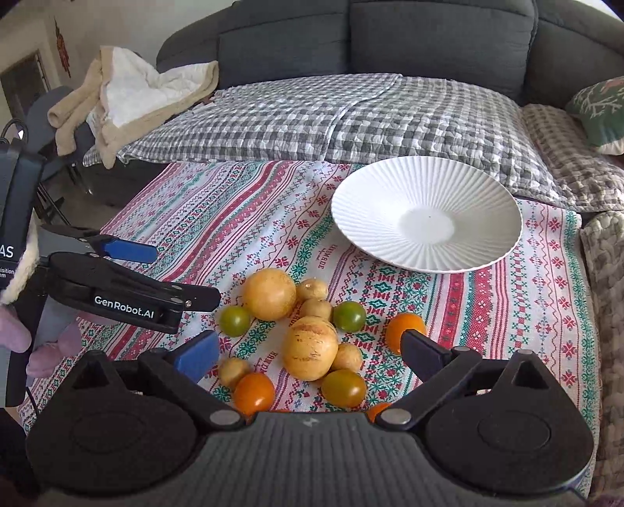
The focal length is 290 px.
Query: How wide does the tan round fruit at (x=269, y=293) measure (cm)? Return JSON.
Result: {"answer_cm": 5.0}
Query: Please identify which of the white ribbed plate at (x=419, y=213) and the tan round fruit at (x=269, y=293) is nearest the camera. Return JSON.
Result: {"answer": "tan round fruit"}
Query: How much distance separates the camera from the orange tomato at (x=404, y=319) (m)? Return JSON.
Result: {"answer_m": 0.214}
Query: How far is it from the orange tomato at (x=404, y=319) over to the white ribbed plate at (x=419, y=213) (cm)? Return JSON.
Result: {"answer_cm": 16.3}
